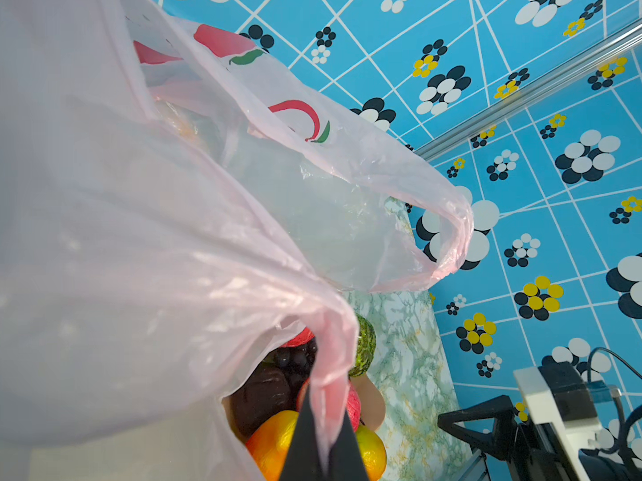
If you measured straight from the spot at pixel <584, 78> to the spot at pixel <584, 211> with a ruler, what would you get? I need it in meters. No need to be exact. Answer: 0.29 m
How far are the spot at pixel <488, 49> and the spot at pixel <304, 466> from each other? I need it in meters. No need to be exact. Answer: 0.78 m
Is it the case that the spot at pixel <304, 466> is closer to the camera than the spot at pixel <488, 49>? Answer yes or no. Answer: Yes
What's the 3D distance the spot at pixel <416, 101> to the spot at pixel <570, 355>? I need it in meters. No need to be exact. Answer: 0.63 m
